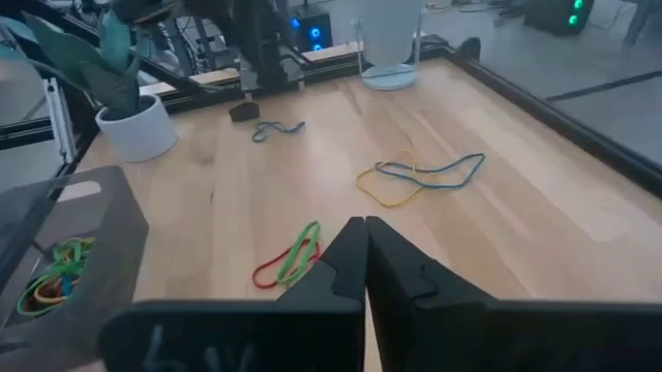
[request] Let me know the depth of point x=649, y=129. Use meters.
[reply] 1.93 m, roughly.
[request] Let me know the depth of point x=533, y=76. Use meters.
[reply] 2.56 m, roughly.
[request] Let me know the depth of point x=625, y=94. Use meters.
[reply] 2.25 m, roughly.
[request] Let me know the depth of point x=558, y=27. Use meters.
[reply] 3.05 m, roughly.
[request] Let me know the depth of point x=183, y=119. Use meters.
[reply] 0.63 m, roughly.
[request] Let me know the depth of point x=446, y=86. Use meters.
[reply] 0.61 m, roughly.
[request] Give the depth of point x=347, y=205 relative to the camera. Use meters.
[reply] Approximately 0.40 m.
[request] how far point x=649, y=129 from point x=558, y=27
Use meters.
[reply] My estimate is 1.61 m.
